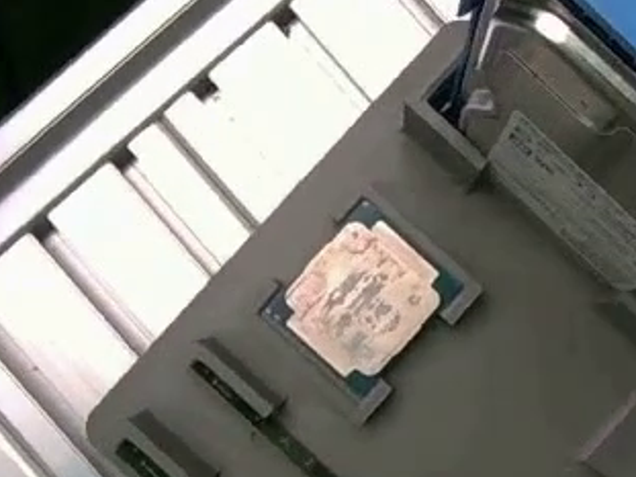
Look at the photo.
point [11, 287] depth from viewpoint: 12 in.
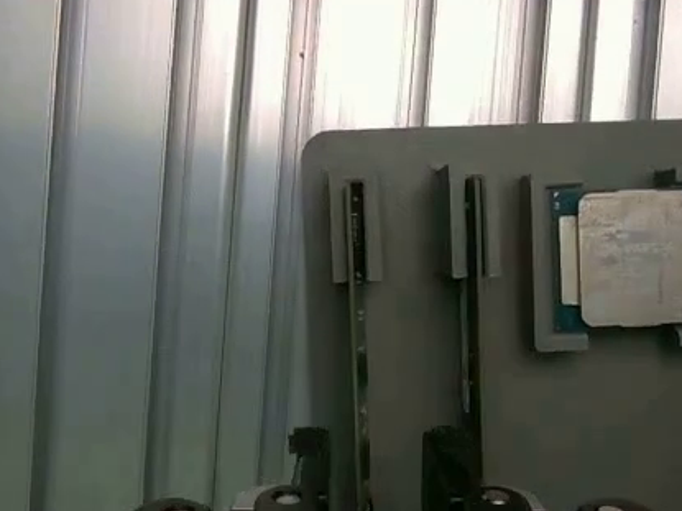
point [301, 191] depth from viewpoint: 9 in.
